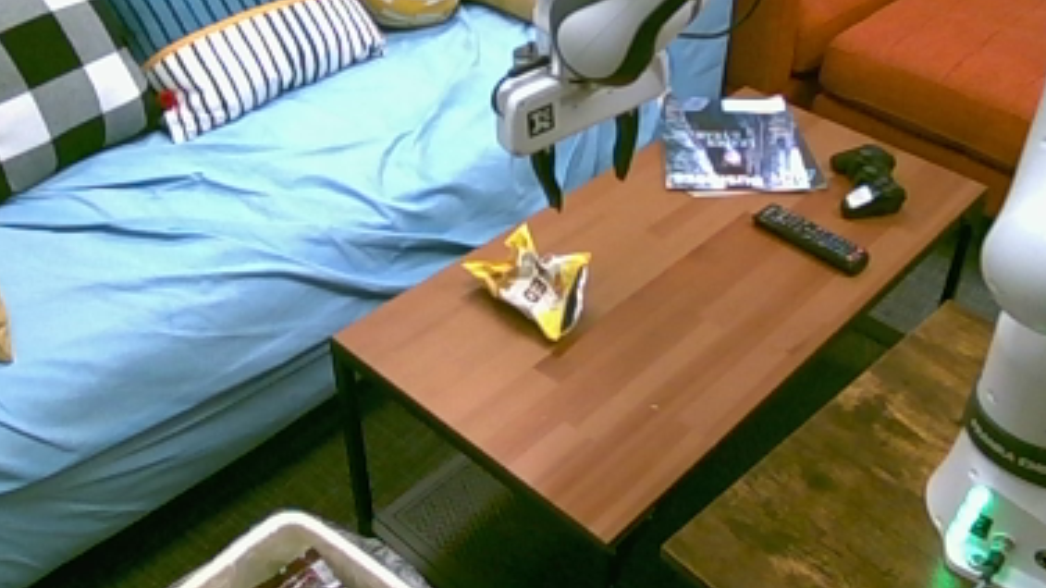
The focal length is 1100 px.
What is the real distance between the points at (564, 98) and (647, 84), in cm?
10.6
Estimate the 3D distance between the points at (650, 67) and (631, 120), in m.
0.066
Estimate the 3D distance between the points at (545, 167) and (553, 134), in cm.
4.5
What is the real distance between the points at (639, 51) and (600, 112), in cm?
23.2
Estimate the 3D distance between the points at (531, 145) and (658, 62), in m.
0.166
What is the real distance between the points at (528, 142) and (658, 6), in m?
0.272
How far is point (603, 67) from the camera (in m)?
0.941
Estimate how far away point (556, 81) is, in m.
1.101
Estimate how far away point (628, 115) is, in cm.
119.2
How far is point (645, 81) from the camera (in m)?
1.170
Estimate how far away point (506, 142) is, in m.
1.116
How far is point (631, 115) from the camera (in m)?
1.194
